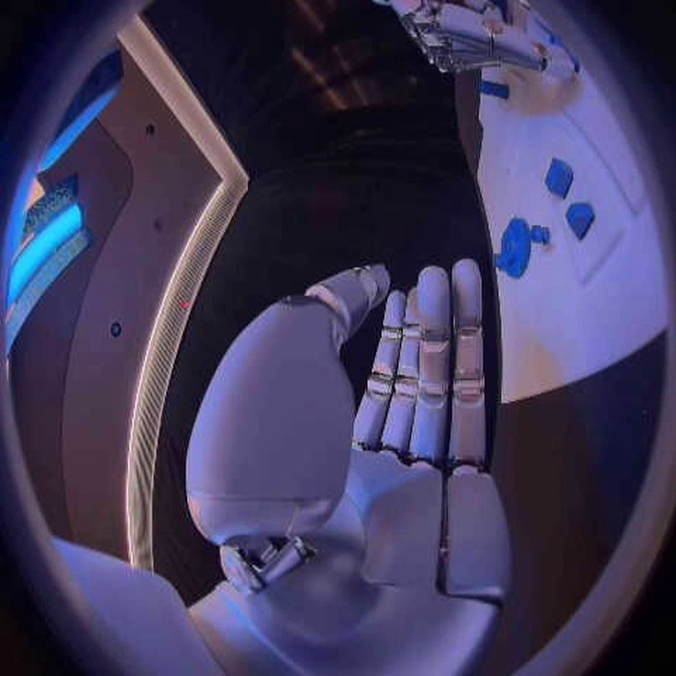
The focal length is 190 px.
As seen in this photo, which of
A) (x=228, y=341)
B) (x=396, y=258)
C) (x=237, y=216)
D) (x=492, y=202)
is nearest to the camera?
(x=492, y=202)

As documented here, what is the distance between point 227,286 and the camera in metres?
0.999

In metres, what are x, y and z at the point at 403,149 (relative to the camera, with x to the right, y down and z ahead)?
(0.310, -0.727, 0.722)

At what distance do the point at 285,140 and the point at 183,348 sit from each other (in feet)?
4.497

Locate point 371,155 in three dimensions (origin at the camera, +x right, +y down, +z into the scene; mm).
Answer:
(161, -741, 795)

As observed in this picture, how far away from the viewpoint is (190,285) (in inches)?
44.05

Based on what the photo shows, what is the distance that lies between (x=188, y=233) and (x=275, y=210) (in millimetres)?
765

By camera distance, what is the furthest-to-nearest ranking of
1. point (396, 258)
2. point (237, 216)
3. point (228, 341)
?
point (237, 216) → point (228, 341) → point (396, 258)

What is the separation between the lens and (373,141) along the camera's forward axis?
818 mm

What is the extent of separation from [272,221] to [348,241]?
538mm

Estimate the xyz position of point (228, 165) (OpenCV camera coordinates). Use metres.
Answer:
(-0.945, -1.170, 1.206)

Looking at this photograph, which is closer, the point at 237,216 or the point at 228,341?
the point at 228,341

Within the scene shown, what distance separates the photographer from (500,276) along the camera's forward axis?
22.6cm

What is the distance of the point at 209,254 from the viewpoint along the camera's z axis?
1.183m

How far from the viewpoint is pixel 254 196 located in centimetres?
116.9

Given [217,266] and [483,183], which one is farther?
[217,266]

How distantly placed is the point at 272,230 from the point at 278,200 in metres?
0.205

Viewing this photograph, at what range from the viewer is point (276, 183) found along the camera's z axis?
1.078 meters

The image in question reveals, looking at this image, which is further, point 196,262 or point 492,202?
point 196,262

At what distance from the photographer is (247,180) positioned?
4.282 ft

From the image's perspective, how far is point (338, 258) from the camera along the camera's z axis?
71.3cm

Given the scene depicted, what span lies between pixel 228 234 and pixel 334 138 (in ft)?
2.936

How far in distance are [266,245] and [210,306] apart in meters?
0.501
